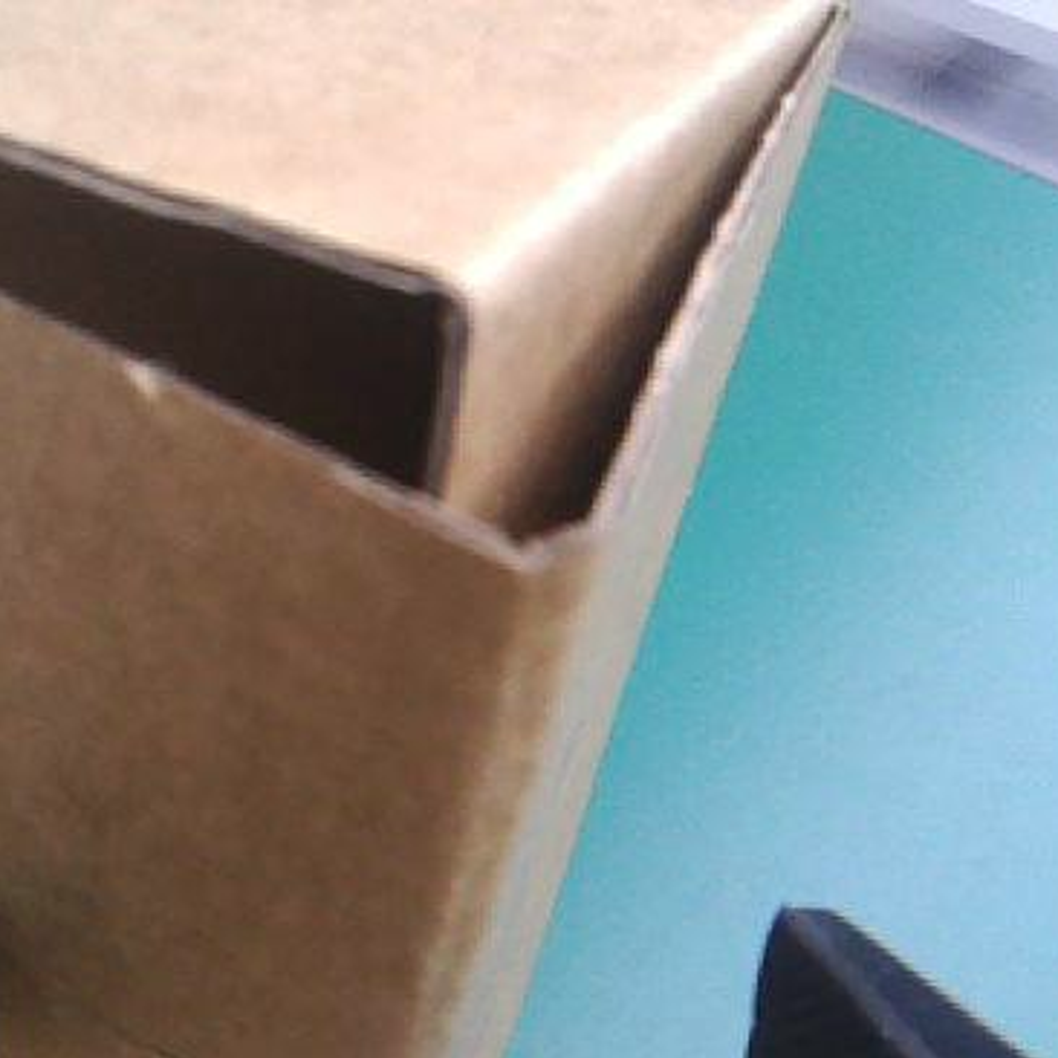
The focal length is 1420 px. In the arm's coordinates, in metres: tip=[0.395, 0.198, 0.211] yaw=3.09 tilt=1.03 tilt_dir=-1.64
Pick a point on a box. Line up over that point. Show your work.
Box: pixel (59, 461)
Spot straight below the gripper: (371, 1002)
Gap right in the picture ≈ -0.024 m
Gap up in the picture ≈ 0.015 m
Picture right, in the arm's axes = (cos(yaw), sin(yaw)) = (cos(3.09), sin(3.09)) = (-0.999, 0.052)
Picture up, in the arm's axes = (-sin(yaw), cos(yaw)) = (-0.052, -0.999)
Move = gap right × picture right + gap up × picture up = -0.024 × (-0.999, 0.052) + 0.015 × (-0.052, -0.999) = (0.023, -0.016) m
Goal = tip + move = (0.395, 0.198) + (0.023, -0.016) = (0.418, 0.182) m
Length of the move = √(0.023² + (-0.016)²) = 0.028 m
Already lined up (within 0.02 m)? 0.028 ≥ 0.02, so no
